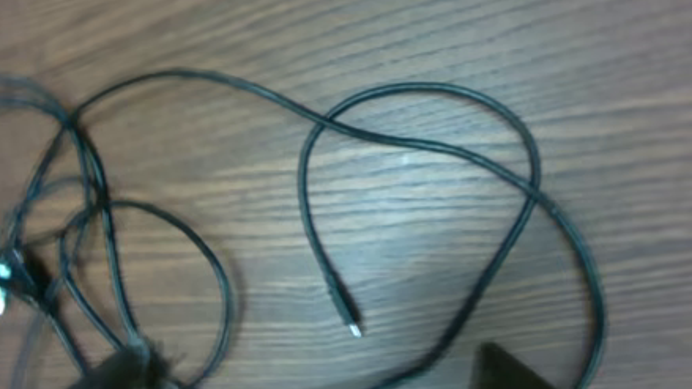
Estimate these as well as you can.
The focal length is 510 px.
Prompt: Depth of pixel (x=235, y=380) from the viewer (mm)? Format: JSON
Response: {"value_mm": 291}

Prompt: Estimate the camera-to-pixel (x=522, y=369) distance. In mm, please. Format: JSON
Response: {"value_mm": 81}

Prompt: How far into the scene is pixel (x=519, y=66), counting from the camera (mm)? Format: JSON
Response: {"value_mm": 272}

